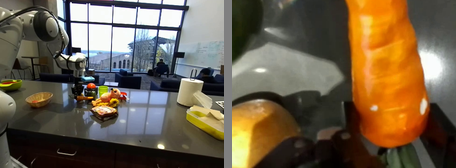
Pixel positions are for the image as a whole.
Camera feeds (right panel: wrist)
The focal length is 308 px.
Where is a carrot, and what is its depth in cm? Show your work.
Pixel: (388, 54)
Edge pixels: (350, 46), (415, 35)
Size in pixels = √((415 - 350)² + (46 - 35)²) = 66 px
Real size ≈ 3.1 cm
Depth = focal length · real size / size in pixels = 308 · 3.1 / 66 = 14.5 cm
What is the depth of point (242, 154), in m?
0.152
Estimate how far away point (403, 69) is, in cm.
14.4
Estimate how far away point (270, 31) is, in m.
0.187
